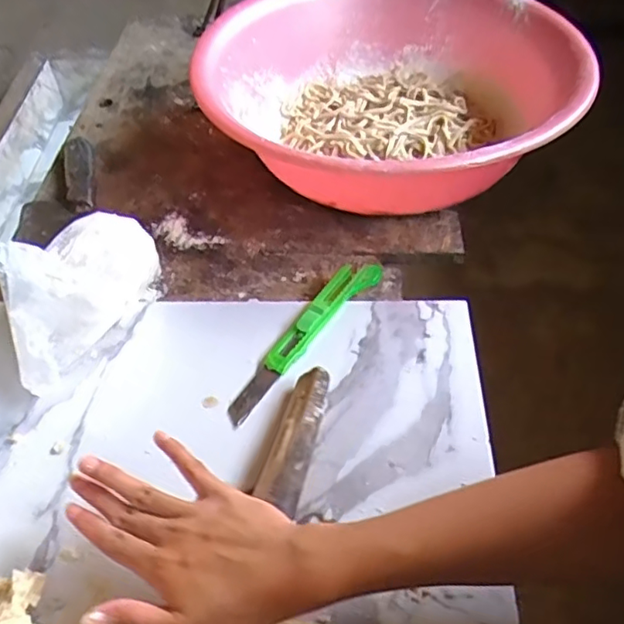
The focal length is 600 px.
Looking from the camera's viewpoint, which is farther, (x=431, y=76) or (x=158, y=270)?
(x=431, y=76)

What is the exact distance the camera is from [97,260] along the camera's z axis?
0.493 m

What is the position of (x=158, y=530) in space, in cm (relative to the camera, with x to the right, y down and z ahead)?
(-9.2, 13.2, 37.1)

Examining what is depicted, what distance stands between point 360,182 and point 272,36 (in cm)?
30.6

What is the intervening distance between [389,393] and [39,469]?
0.271 m

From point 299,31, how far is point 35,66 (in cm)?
176.3

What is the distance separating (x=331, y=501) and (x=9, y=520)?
227mm

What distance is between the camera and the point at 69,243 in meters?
0.496

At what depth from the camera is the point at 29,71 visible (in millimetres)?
2090

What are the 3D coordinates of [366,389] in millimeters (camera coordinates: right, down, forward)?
(44, 62, 485)

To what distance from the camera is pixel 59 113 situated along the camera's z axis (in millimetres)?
2234

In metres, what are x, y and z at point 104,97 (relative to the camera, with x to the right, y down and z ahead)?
(-0.283, -0.292, 0.814)

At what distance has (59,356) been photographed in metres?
0.499

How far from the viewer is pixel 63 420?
48.1 centimetres

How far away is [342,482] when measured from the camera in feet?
1.432

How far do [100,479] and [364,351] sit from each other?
0.742 ft

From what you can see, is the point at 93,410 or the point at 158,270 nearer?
the point at 93,410

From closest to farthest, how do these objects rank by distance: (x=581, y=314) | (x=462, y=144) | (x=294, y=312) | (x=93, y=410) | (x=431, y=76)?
1. (x=93, y=410)
2. (x=294, y=312)
3. (x=462, y=144)
4. (x=431, y=76)
5. (x=581, y=314)

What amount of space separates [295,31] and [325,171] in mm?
300

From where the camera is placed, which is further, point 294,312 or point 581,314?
point 581,314

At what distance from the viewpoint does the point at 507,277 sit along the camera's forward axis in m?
1.636

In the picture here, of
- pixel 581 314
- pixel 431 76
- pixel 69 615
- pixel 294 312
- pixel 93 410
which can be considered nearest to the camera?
pixel 69 615

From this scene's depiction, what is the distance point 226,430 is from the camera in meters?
0.467
